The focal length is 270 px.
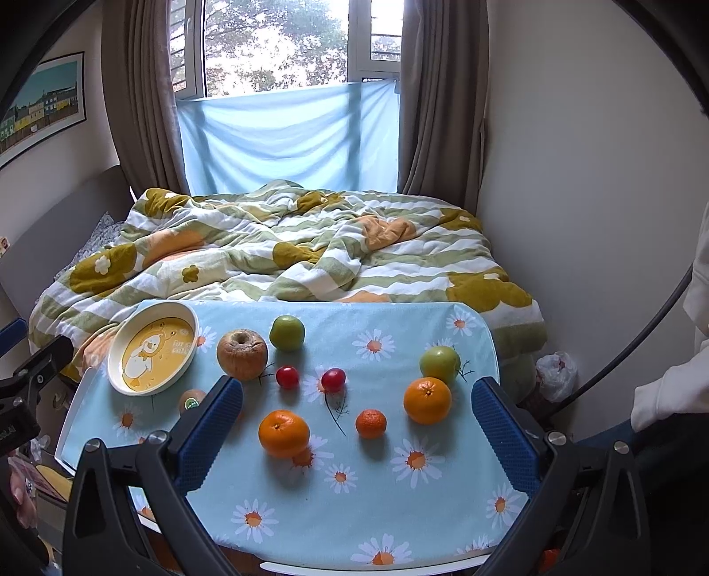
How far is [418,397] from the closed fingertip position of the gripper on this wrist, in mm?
197

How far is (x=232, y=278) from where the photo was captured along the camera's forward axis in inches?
31.40

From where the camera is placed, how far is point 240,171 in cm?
141.6

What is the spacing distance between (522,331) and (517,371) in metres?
0.15

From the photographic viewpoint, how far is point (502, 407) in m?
0.09

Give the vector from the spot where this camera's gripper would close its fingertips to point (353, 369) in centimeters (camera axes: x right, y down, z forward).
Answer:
(-0.2, 5.7, 24.7)

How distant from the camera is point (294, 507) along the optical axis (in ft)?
0.77

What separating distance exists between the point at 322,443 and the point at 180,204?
3.686ft

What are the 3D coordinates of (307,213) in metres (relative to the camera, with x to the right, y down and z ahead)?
(-0.209, -0.393, 1.145)

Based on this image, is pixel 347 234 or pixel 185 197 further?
pixel 185 197

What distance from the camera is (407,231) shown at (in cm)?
97.5

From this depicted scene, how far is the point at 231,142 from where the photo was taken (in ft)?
4.22

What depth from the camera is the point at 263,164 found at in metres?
1.40

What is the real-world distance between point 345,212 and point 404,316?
0.76 metres

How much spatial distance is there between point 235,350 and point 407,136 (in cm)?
134.1

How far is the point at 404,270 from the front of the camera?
0.85 meters

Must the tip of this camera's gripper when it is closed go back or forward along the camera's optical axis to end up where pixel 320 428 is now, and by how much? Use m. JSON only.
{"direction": "forward", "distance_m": 0.181}

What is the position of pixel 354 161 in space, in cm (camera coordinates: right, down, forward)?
(0.0, -81.7, 143.1)

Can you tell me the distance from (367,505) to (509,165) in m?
1.24

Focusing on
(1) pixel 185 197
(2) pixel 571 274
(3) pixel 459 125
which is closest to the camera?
(2) pixel 571 274

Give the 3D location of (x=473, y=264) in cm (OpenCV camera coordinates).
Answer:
(37.4, -12.0, 79.5)

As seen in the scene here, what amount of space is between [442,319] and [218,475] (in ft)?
1.35

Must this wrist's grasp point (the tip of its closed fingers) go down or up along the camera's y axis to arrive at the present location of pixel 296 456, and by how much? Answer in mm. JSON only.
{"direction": "down", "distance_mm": 146}

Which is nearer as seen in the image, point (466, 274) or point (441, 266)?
point (466, 274)

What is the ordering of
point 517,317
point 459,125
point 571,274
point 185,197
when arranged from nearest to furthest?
point 517,317 → point 571,274 → point 185,197 → point 459,125

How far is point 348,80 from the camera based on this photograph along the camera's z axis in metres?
1.10

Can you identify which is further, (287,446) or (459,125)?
(459,125)
